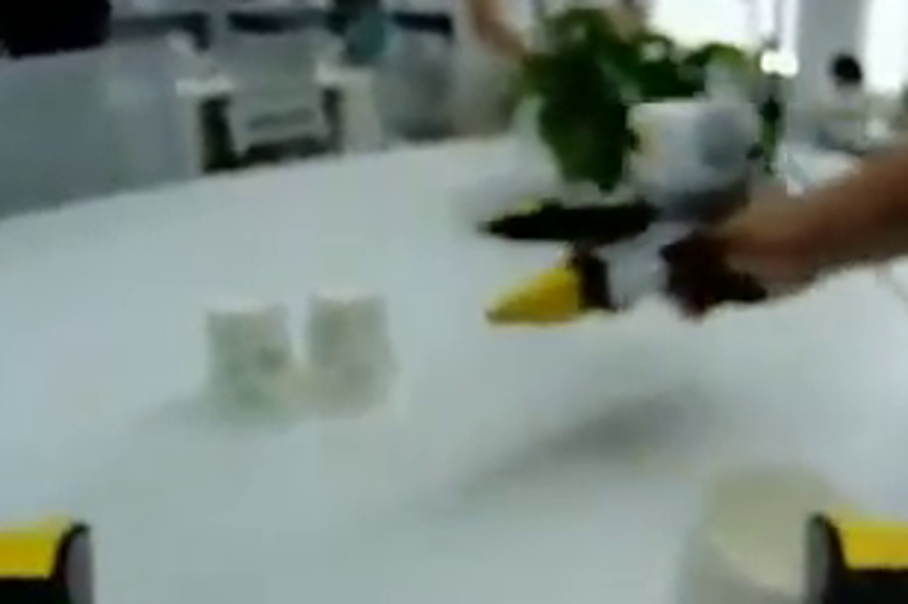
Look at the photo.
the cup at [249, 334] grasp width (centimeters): 5.9
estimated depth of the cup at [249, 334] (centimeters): 39.7
